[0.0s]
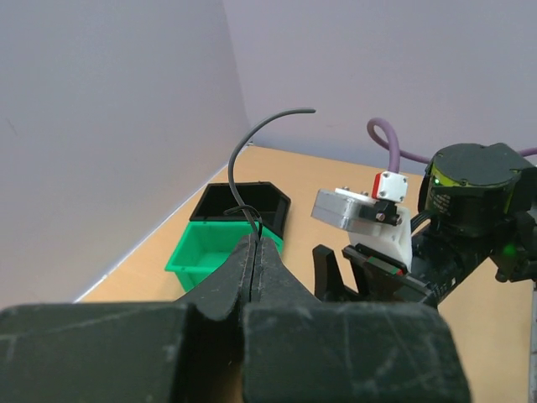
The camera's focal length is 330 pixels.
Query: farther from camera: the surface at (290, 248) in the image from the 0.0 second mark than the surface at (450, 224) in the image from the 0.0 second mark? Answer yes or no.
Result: yes
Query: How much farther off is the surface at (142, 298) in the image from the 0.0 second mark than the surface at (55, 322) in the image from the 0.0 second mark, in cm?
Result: 57.9
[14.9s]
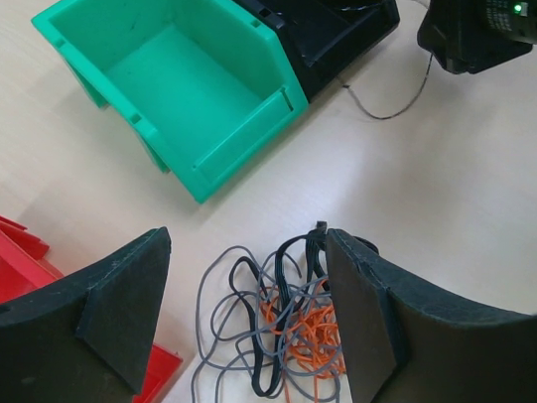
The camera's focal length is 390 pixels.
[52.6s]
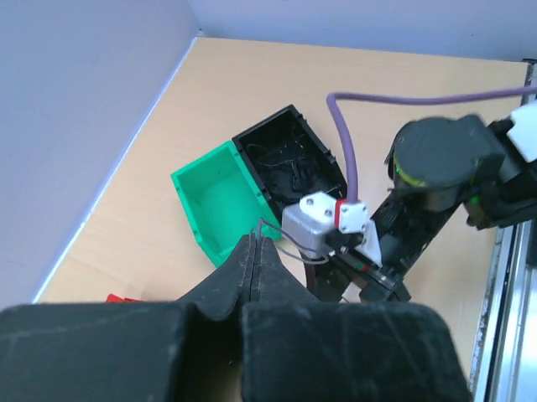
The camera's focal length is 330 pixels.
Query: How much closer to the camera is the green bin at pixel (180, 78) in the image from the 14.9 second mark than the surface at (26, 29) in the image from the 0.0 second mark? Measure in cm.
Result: 11.3
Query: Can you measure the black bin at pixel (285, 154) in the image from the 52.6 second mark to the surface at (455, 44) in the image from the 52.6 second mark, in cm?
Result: 38.4
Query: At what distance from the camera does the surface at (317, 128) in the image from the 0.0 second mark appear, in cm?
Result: 86.4
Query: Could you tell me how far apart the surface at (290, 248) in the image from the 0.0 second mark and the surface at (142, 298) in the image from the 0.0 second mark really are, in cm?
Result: 29.6
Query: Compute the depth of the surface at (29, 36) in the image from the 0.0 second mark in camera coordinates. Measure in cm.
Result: 47.2
